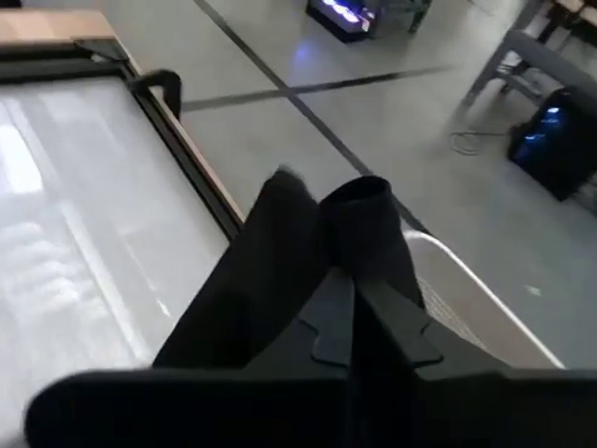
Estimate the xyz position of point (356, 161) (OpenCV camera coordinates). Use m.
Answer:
(0.305, -0.328, 2.102)

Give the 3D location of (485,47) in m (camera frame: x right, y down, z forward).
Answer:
(1.704, -1.598, 3.593)

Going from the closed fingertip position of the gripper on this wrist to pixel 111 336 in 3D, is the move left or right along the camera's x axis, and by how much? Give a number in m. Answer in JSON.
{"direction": "left", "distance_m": 0.181}

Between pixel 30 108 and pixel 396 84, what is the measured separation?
260.2cm

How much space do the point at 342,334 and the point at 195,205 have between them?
0.44 metres

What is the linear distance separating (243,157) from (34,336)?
1.59 meters

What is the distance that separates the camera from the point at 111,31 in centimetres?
66.4

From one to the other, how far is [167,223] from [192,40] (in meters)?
2.31

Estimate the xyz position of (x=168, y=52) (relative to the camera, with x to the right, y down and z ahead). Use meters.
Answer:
(-0.730, -0.964, 2.285)

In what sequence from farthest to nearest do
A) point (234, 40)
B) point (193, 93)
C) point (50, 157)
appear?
point (234, 40)
point (193, 93)
point (50, 157)

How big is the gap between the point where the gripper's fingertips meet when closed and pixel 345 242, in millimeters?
14

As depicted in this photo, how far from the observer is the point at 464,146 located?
2492mm

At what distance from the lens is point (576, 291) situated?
74.94 inches

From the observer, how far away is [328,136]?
2172mm

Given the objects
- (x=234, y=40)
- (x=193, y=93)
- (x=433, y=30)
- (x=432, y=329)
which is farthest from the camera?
(x=433, y=30)

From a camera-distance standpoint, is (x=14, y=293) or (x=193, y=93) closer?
(x=14, y=293)

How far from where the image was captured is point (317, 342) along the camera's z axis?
0.07m

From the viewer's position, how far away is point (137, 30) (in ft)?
7.70

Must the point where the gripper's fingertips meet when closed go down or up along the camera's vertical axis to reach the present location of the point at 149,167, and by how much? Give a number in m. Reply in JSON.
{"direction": "up", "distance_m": 0.089}

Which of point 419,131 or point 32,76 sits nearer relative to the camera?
point 32,76

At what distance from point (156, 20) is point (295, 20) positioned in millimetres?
1027

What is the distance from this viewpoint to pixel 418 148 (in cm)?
233.3

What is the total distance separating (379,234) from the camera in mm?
112

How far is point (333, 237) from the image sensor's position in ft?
0.36

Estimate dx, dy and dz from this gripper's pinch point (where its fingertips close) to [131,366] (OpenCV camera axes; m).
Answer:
(-0.159, 0.106, 0.245)

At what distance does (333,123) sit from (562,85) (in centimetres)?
142.3

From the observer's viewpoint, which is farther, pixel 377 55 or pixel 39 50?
pixel 377 55
